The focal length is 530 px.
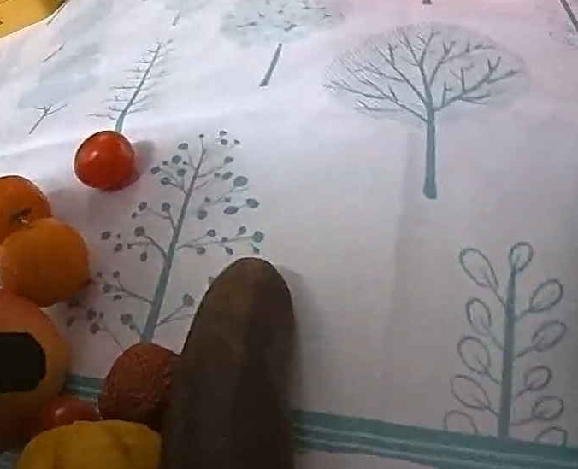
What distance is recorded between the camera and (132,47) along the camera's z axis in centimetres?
34.2

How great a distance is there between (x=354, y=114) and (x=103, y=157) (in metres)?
0.117

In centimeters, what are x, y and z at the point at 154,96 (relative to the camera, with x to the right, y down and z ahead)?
(-7.5, -8.3, 29.1)

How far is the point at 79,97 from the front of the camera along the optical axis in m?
0.320

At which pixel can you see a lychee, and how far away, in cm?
(141, 381), 14.7 cm

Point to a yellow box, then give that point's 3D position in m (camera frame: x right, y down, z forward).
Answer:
(13,5), at (-0.264, -0.252, 0.445)

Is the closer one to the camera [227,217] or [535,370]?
[535,370]

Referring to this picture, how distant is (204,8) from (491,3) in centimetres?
19.1

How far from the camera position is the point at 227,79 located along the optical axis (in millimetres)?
279

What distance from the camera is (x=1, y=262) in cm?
19.0

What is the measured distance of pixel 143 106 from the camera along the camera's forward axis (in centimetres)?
28.7

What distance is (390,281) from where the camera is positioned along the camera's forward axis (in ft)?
0.588

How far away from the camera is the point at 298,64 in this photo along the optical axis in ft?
0.893

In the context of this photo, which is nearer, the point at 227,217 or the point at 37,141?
the point at 227,217

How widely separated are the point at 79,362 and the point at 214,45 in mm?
209

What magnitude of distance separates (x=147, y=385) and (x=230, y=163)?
0.119 m

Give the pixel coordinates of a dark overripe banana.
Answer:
(244,462)

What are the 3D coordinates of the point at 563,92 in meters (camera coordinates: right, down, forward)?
(0.128, -0.074, 0.219)

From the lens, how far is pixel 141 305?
0.200 m

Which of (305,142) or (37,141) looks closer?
(305,142)
